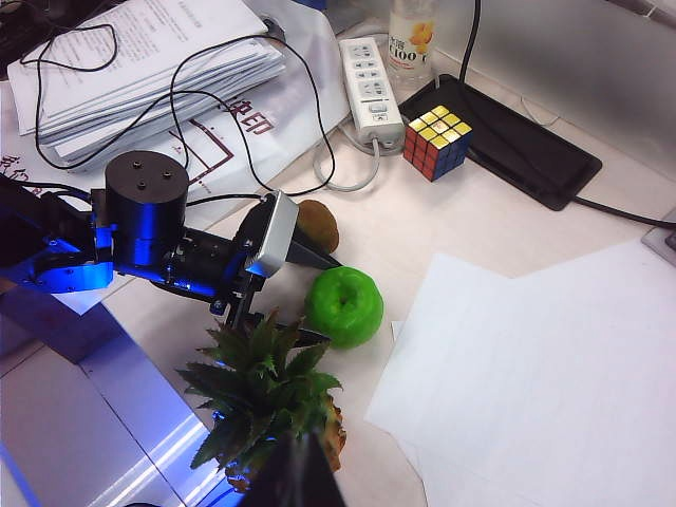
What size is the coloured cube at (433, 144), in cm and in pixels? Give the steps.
Actual size ≈ 7.7 cm
Opposite edges: (414, 165), (458, 118)
Apparent size = sqrt((458 - 414)^2 + (165 - 118)^2) = 64 px
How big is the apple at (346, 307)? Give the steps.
Actual size ≈ 7.6 cm
Opposite edges: (315, 279), (374, 332)
Apparent size = sqrt((374 - 315)^2 + (332 - 279)^2) = 79 px
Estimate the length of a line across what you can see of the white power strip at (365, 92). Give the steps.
Actual size ≈ 6.0 cm
Opposite edges: (349, 96), (391, 87)
Apparent size = sqrt((391 - 349)^2 + (96 - 87)^2) = 43 px
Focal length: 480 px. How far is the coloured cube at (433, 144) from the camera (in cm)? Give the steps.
Depth = focal length * actual size / apparent size = 480 * 7.7 / 64 = 57.8 cm
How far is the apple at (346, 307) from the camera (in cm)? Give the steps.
Depth = focal length * actual size / apparent size = 480 * 7.6 / 79 = 46.2 cm
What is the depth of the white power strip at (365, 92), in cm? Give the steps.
Depth = focal length * actual size / apparent size = 480 * 6.0 / 43 = 67.0 cm
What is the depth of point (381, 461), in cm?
43.9
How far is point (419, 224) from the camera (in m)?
0.58
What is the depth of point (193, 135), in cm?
62.1
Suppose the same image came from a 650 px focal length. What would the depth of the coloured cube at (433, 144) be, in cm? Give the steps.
Depth = focal length * actual size / apparent size = 650 * 7.7 / 64 = 78.2 cm
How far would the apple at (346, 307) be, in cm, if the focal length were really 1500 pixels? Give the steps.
Depth = focal length * actual size / apparent size = 1500 * 7.6 / 79 = 144.3 cm
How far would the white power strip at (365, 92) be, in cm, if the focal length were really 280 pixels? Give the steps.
Depth = focal length * actual size / apparent size = 280 * 6.0 / 43 = 39.1 cm
